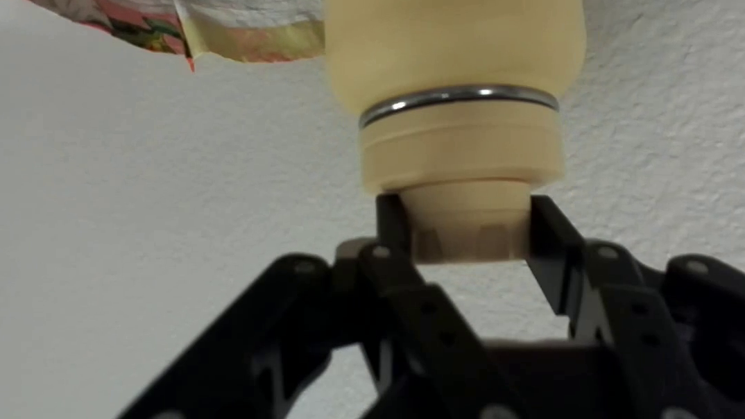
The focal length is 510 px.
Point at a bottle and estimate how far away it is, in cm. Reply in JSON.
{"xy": [456, 14], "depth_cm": 14.5}
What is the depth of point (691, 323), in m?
0.116
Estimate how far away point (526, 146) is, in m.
0.149
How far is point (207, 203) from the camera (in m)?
0.439
